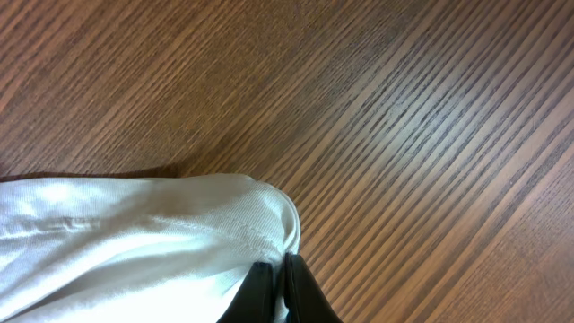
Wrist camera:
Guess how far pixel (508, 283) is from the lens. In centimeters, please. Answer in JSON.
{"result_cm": 20.7}
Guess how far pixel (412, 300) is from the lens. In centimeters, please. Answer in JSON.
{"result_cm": 19.1}
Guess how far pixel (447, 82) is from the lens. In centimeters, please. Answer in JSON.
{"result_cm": 16.5}
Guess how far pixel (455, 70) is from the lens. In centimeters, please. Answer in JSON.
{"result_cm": 16.5}
